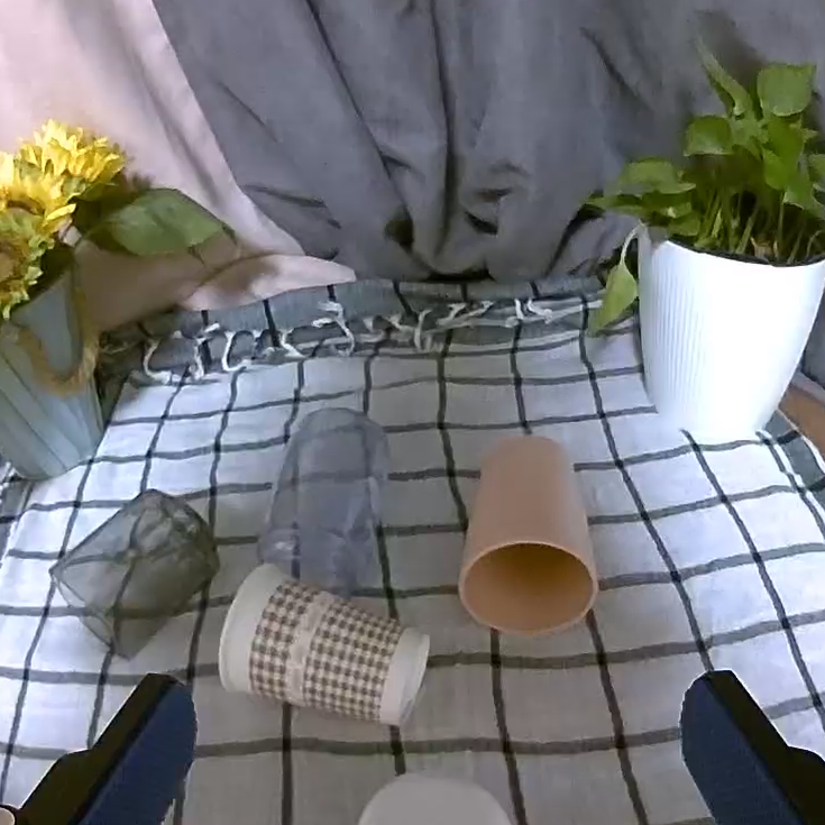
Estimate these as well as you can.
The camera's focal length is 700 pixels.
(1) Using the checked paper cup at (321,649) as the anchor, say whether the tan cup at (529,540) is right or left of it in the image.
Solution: right
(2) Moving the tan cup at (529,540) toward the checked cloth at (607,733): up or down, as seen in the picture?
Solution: down
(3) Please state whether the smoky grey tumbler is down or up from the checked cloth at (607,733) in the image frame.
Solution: up
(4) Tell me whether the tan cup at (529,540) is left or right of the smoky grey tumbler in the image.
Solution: right
